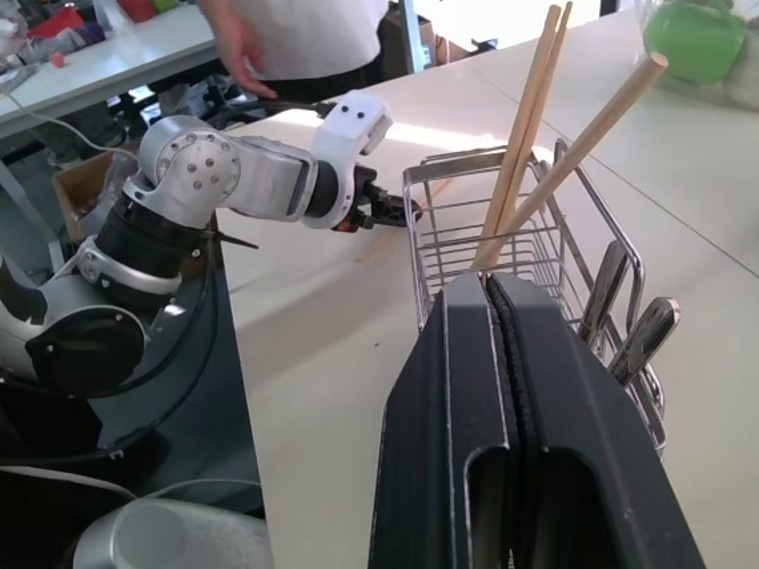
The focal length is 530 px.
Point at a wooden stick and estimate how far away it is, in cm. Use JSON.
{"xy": [546, 43], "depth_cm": 31.5}
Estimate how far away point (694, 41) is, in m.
0.573
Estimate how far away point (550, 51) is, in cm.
31.5
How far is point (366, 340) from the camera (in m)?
0.422
